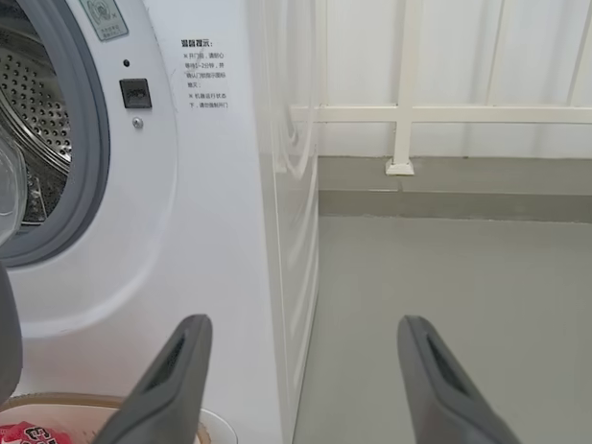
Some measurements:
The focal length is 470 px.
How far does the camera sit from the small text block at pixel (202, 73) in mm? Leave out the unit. 351
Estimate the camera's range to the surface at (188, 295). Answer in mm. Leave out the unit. 440
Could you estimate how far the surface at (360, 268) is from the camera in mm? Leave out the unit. 1039
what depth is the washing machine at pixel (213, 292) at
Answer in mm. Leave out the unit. 434
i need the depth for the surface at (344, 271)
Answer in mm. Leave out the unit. 1025
